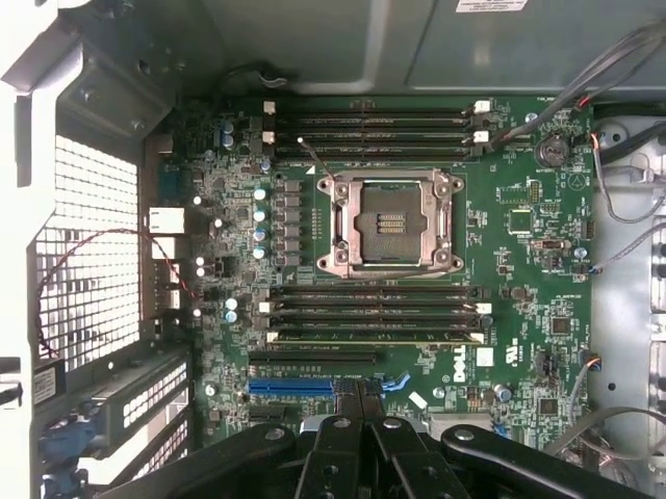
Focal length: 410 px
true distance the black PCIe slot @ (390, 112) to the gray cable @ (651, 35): 14.7 centimetres
